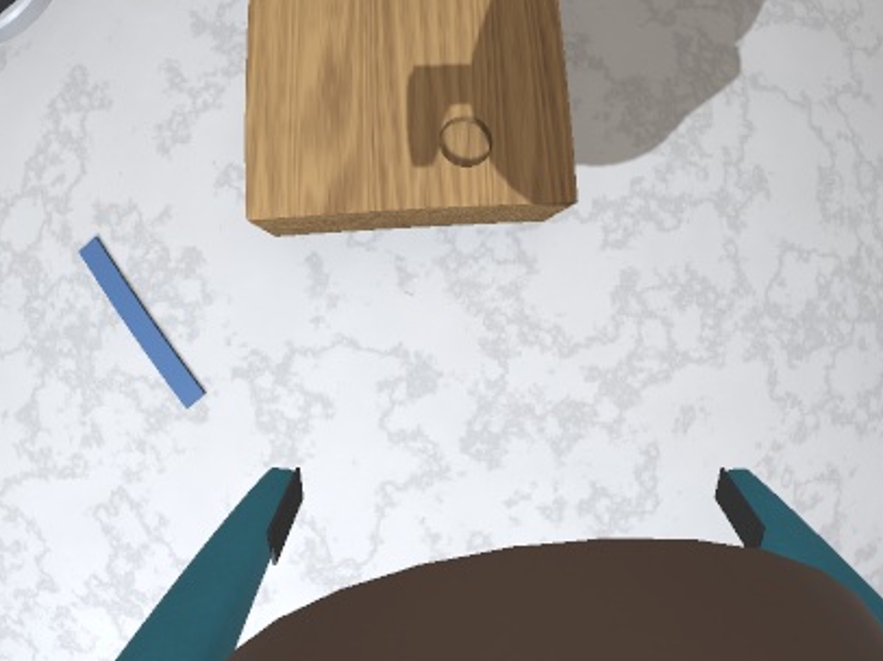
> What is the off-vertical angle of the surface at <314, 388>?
About 90°.
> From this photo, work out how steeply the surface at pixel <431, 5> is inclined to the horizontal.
About 0°.
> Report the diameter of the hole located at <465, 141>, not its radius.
About 2.3 cm.
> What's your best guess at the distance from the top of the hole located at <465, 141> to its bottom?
About 1.0 cm.
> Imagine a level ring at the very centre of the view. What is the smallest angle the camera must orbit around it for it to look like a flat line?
About 86°.
